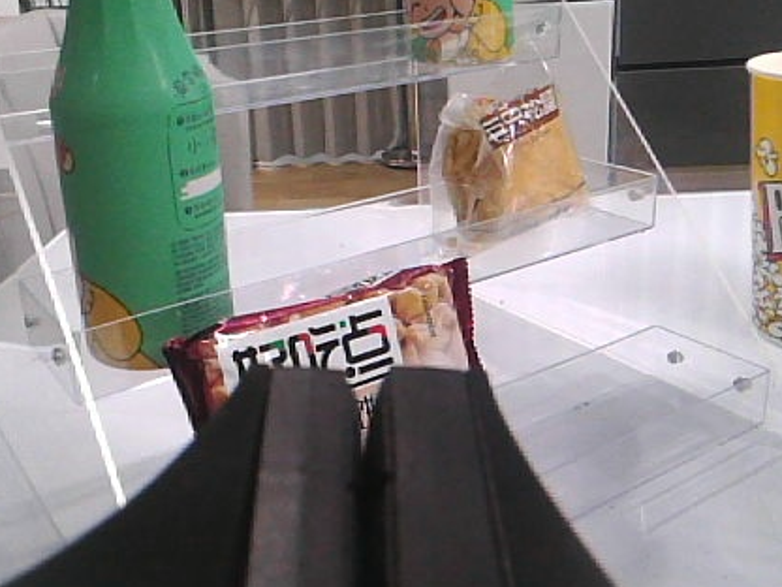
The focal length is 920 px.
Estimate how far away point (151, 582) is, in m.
0.072
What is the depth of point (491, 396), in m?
0.107
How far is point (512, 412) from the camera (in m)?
0.541
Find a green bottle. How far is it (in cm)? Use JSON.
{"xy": [130, 100], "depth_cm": 35.6}
